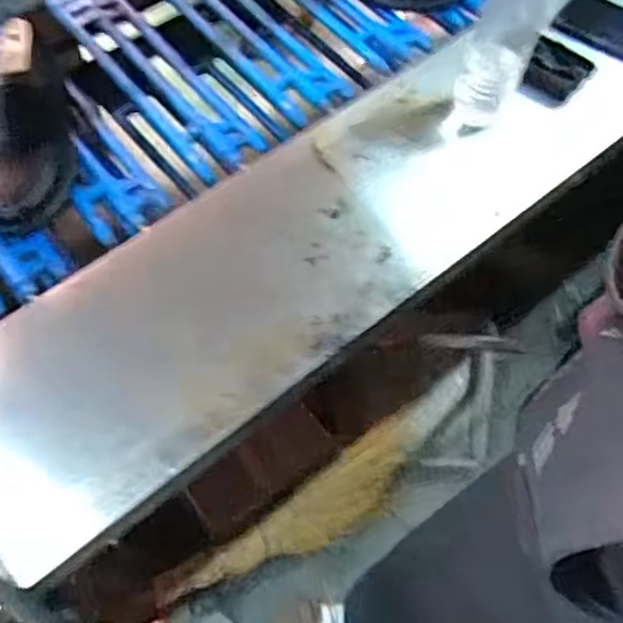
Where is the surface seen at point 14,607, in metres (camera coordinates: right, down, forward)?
(-0.243, 0.241, 0.591)

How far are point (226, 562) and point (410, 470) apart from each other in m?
0.365

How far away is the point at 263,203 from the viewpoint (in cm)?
75.8

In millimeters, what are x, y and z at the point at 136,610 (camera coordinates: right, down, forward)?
(-250, 422, 1042)

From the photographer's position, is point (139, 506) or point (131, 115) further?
point (131, 115)

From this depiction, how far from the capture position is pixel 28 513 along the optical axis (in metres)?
0.605

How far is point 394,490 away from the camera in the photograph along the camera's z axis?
1.274 m

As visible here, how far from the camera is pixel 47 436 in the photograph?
0.636m

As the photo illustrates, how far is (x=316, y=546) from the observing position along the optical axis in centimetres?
120.8

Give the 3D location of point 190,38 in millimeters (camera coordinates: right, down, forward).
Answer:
(-213, -483, 1209)

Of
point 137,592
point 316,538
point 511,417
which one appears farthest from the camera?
point 511,417

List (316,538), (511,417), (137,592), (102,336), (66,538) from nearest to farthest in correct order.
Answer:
(66,538), (102,336), (137,592), (316,538), (511,417)

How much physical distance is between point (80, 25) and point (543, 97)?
632mm

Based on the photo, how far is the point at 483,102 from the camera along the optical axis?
789mm

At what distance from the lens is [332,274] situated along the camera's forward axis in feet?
2.392

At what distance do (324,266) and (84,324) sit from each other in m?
0.246

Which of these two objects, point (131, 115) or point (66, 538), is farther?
point (131, 115)

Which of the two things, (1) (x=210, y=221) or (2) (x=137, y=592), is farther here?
(2) (x=137, y=592)

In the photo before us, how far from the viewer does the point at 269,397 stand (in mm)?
670

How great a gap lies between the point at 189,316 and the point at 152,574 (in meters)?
0.551

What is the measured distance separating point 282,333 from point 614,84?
519mm

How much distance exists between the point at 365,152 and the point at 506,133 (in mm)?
175

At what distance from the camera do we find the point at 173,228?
734 millimetres
